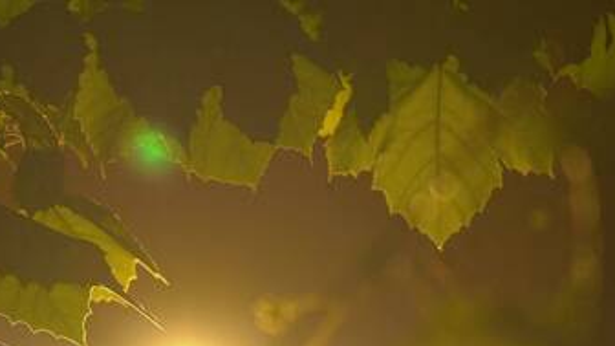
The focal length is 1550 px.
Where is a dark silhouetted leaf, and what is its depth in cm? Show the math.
Location: (224, 147)
Edge pixels: (198, 108), (255, 187)
Apparent span = sqrt((255 - 198)^2 + (187 - 108)^2) = 97 px
True span: about 5.0 cm
Depth = focal length * true span / apparent span = 1550 * 5.0 / 97 = 79.9 cm
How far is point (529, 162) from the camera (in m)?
0.820
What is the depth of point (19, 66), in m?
0.800
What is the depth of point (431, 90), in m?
0.815
